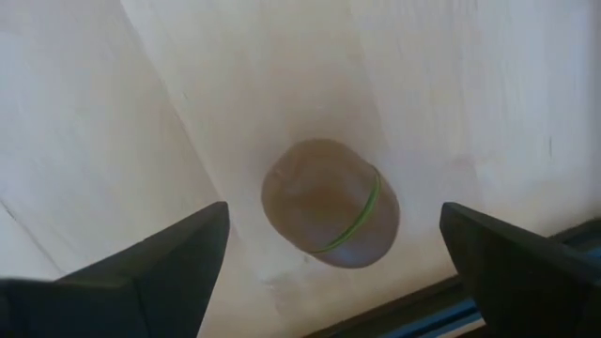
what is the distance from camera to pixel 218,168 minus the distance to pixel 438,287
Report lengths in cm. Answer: -4 cm
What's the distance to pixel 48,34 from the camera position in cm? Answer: 12 cm
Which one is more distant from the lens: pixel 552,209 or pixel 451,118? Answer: Pixel 552,209
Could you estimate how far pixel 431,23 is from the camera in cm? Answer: 15 cm
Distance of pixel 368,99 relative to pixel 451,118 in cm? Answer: 5 cm
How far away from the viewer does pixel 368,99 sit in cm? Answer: 15 cm
